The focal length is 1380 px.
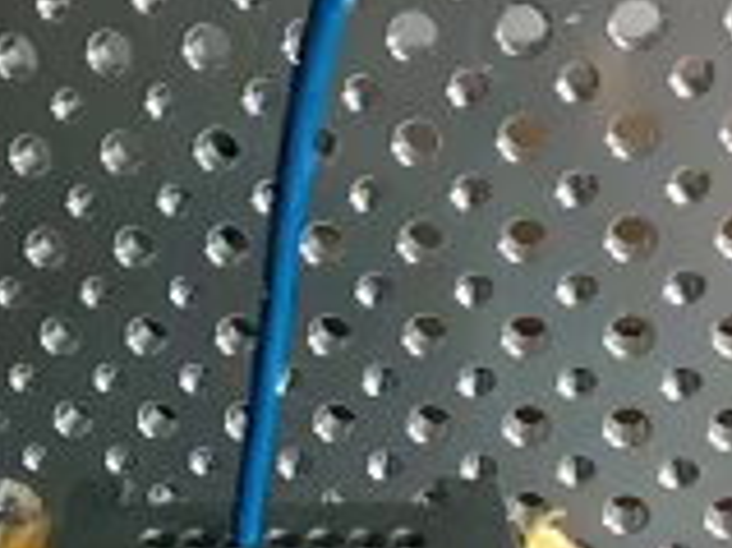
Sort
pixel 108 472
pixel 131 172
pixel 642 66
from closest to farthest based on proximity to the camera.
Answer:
pixel 642 66, pixel 131 172, pixel 108 472

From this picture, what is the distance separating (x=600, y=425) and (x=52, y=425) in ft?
0.393

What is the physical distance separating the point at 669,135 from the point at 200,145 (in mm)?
91

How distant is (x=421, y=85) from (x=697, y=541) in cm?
11.1

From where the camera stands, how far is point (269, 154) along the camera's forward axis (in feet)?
0.909

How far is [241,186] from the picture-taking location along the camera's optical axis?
28.0 cm

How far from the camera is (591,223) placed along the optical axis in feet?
0.894

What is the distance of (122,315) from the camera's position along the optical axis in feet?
0.964

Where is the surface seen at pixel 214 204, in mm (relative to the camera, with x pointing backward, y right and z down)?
(-283, -31, -14)

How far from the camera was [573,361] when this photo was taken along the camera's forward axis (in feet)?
0.928

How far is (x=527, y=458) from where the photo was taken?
29.1cm

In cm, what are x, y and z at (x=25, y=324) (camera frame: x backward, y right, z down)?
(-29.8, -7.4, 1.1)

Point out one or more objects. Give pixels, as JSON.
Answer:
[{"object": "blue cable", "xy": [296, 181]}]

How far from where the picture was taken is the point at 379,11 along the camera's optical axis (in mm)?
265

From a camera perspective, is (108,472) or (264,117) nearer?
(264,117)

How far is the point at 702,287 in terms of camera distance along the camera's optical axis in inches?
10.84

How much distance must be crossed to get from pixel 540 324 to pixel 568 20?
62 mm

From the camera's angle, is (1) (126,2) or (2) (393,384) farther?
(2) (393,384)
